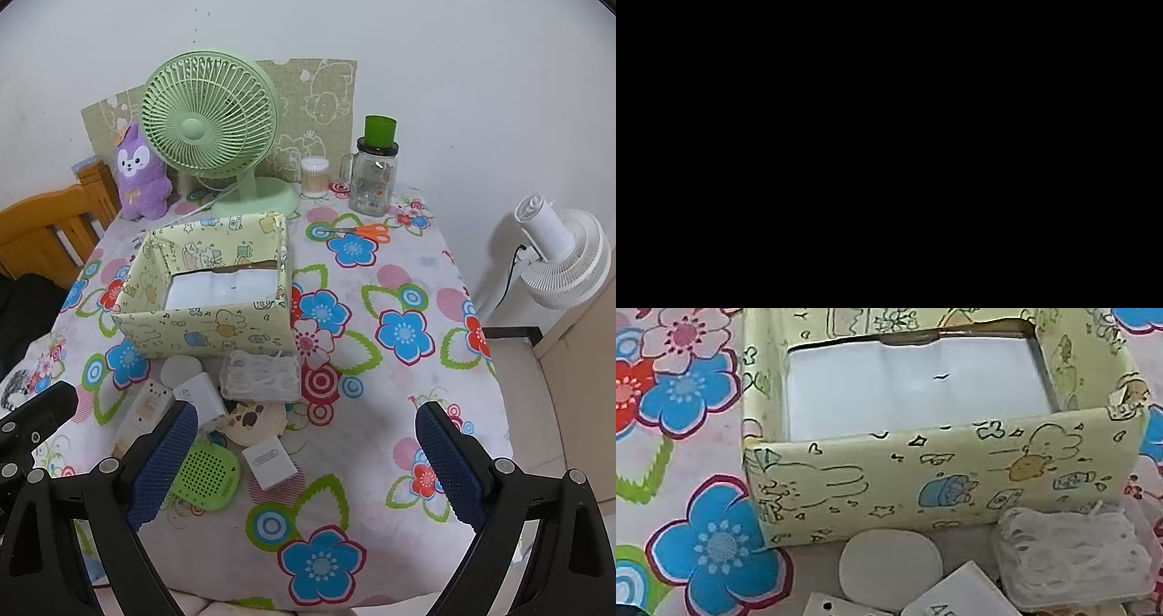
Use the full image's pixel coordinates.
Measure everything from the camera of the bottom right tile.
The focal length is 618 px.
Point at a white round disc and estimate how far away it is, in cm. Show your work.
Pixel: (890, 565)
Edges: (883, 609), (898, 531)
Span in pixels = √((898 - 883)² + (609 - 531)²) = 79 px
Actual span ≈ 4.3 cm
Depth = focal length · actual span / span in pixels = 618 · 4.3 / 79 = 33.6 cm
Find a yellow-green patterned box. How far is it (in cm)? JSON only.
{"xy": [938, 464], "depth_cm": 28.3}
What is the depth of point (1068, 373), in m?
0.360
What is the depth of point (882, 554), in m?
0.325
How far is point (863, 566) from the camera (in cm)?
32.1
